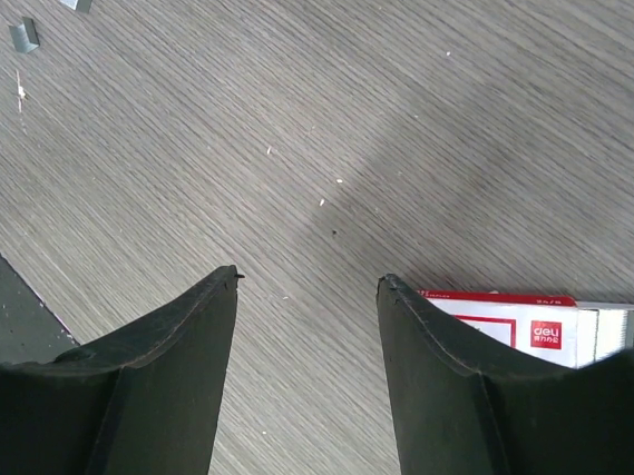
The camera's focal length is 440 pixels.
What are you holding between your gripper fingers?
Nothing
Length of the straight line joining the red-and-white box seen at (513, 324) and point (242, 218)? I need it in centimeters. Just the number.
12.6
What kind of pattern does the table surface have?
Grey wood grain
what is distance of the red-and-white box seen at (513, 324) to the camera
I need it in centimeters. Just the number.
16.2
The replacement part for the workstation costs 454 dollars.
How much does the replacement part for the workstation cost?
The replacement part costs 454 dollars.
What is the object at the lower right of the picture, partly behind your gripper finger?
A red and white box
